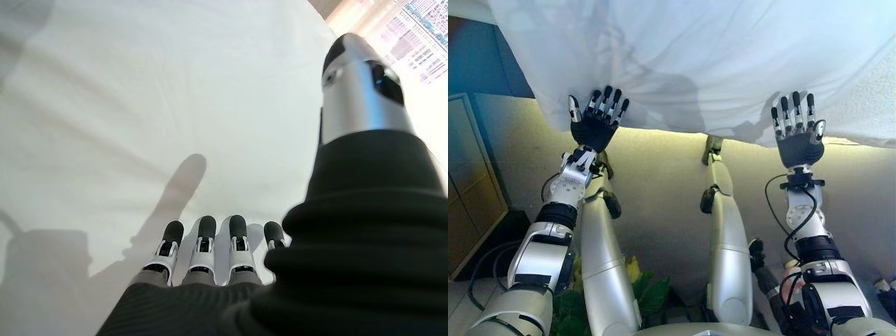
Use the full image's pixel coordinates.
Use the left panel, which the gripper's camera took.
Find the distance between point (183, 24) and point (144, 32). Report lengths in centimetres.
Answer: Approx. 3.1 centimetres
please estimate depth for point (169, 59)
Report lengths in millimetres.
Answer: Approx. 169 millimetres
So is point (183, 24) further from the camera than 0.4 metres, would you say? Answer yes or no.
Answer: No
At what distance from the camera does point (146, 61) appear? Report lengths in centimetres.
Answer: Approx. 16.6 centimetres
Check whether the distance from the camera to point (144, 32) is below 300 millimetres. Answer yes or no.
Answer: Yes
